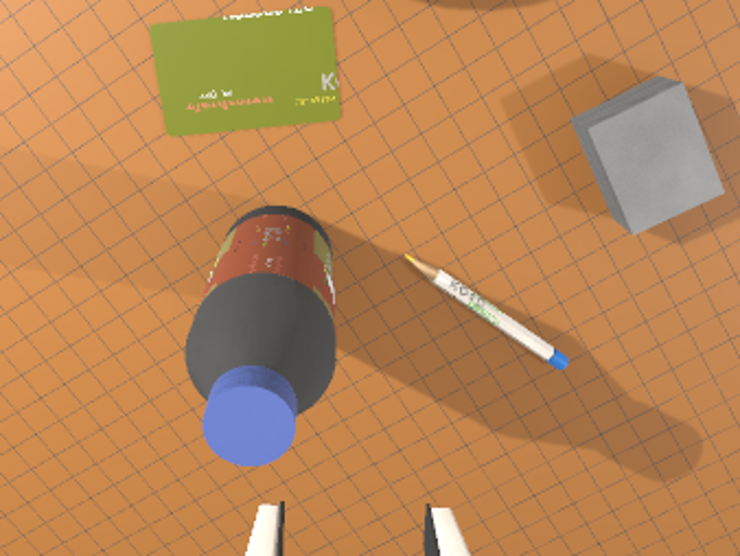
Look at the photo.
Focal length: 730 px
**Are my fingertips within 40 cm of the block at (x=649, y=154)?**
Yes

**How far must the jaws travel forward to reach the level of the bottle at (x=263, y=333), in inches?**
4.0 in along the approach axis.

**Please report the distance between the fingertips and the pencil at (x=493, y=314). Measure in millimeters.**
The pencil at (x=493, y=314) is 237 mm away.

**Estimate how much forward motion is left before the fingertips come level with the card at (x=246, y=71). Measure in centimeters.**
Looks like 22.4 cm.

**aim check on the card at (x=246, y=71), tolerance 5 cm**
No

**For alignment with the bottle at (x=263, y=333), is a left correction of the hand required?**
Yes

